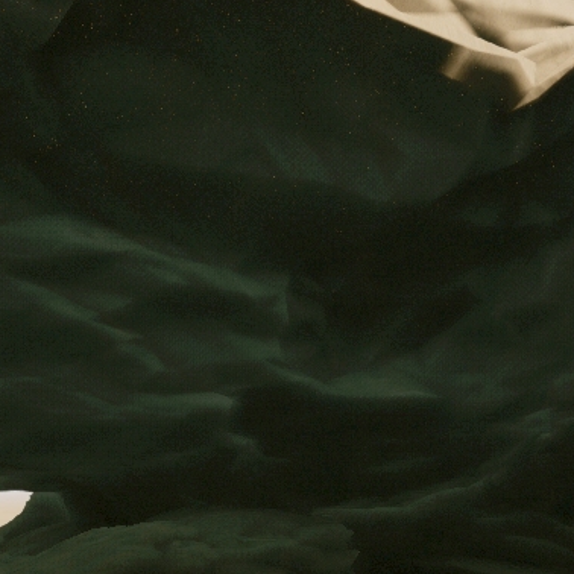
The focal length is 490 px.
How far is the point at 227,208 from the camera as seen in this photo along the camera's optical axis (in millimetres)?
5639

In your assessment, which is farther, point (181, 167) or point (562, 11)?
point (562, 11)

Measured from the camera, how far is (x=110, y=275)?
235 inches

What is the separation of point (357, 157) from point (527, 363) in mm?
5131

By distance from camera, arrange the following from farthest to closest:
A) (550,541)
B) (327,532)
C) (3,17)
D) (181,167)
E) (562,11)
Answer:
(550,541) → (327,532) → (562,11) → (181,167) → (3,17)

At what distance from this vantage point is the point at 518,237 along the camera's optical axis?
241 inches

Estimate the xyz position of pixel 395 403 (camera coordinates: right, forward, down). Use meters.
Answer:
(2.01, 9.33, 2.14)

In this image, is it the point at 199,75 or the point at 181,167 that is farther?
the point at 181,167

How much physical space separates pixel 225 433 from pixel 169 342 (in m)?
4.54

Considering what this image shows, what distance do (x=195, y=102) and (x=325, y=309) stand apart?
3.33 m

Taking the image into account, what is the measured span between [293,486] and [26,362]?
19.0 feet

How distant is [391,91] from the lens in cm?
510

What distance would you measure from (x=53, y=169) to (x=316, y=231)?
3121 mm

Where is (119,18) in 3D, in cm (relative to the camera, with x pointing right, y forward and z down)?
(-138, 381, -221)

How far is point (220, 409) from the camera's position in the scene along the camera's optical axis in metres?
10.8

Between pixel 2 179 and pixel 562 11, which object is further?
pixel 562 11

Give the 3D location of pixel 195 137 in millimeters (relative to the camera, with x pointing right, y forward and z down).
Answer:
(-953, 4876, -1551)

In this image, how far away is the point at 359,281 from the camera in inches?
256

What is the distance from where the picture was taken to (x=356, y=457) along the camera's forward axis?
32.2ft

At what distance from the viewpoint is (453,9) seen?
5658 mm

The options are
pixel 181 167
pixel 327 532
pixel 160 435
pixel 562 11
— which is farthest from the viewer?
pixel 160 435

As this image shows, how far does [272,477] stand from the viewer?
401 inches

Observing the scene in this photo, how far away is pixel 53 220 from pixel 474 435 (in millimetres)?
8845
